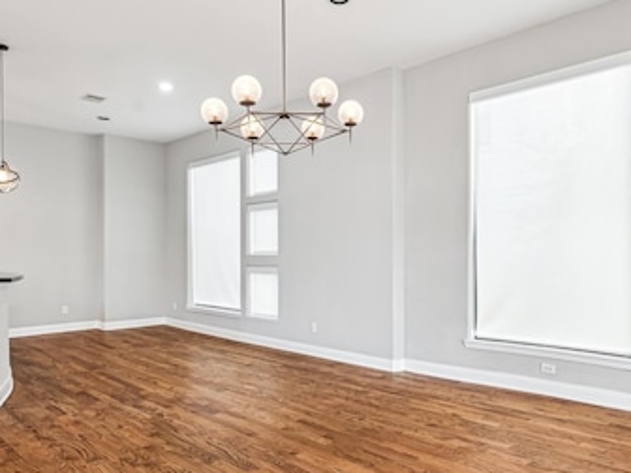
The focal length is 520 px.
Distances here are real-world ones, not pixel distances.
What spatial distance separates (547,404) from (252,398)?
8.17 ft

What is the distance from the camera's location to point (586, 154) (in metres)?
4.13

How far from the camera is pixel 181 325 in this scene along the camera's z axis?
9.00 metres

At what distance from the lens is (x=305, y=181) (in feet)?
21.7

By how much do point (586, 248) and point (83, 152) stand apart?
784cm

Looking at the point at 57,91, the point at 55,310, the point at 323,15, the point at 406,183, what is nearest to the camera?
the point at 323,15

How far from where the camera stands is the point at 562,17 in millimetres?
4376

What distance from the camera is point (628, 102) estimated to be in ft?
12.9

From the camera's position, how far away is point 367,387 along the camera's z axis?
476 centimetres

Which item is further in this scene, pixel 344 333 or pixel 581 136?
pixel 344 333

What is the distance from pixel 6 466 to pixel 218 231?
17.8 ft

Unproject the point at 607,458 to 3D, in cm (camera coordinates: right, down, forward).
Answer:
(177, 134, 288)

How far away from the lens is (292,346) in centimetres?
669

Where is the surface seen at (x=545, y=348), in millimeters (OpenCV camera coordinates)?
(2024, 986, 4310)

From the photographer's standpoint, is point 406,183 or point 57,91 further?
point 57,91

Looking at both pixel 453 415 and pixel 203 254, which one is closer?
pixel 453 415

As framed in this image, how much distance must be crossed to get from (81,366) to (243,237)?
2.77m

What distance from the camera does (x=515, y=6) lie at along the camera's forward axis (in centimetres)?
424

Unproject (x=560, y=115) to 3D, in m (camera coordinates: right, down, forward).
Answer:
(2.08, -1.01, 4.32)

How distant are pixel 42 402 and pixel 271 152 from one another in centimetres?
416

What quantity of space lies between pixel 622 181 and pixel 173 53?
14.2ft

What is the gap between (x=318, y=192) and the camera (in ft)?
21.1

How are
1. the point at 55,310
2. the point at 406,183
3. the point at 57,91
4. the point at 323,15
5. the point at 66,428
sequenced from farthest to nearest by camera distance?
the point at 55,310, the point at 57,91, the point at 406,183, the point at 323,15, the point at 66,428
